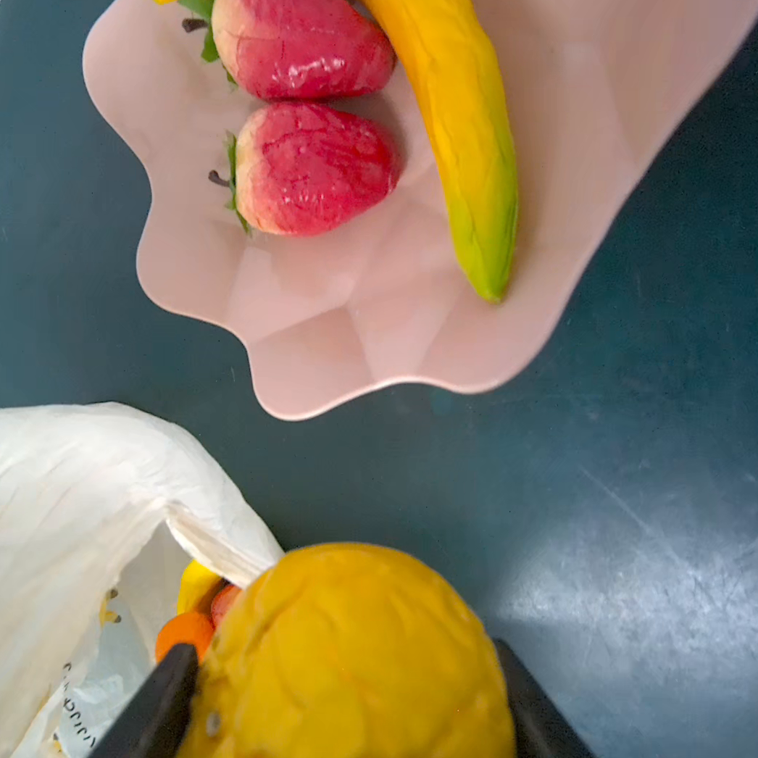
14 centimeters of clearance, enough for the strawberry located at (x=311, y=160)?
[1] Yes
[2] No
[1]
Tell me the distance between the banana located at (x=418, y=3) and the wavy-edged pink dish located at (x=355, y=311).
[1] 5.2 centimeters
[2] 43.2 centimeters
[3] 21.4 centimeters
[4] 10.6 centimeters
[4]
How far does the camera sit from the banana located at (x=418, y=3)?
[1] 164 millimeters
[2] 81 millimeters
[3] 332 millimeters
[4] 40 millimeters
[1]
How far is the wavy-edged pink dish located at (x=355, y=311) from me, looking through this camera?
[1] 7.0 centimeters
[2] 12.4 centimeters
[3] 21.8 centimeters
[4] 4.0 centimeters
[3]
